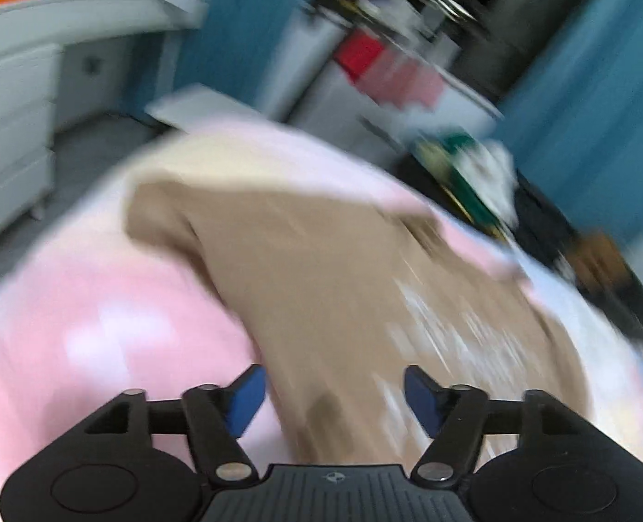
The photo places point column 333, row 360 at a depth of 24.6 centimetres.
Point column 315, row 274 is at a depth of 29.5 centimetres.
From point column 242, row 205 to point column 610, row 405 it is 69.8 centimetres.
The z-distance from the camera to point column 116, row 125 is 143.7 centimetres.
